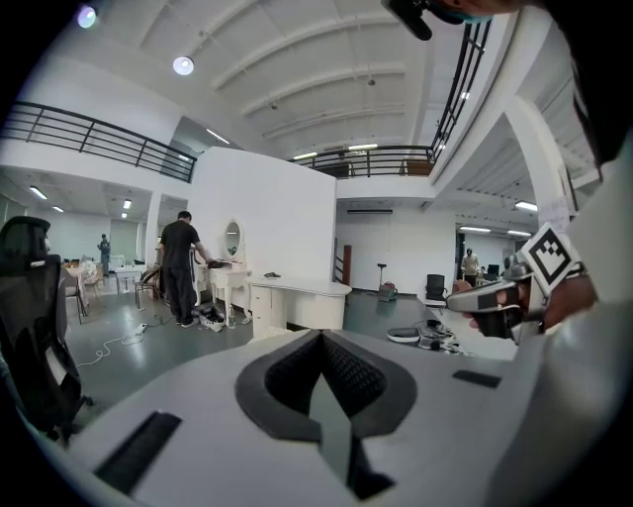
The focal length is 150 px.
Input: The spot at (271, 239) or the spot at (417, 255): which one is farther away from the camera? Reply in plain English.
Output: the spot at (417, 255)
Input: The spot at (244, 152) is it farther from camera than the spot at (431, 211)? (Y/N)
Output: N
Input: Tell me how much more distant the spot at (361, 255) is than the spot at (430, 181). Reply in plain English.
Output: It's 184 cm deeper.
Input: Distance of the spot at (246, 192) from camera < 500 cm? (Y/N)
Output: Y
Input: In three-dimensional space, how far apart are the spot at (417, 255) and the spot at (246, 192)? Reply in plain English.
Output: ~437 cm
